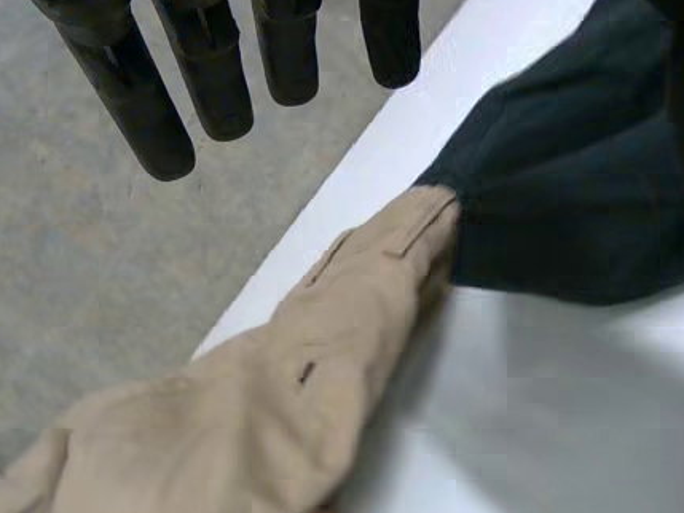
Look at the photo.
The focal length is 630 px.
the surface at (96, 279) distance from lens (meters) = 0.64
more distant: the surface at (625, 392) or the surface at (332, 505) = surface at (332, 505)
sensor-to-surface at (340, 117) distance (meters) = 0.68
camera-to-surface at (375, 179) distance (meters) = 0.57
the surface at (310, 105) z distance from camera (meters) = 0.67
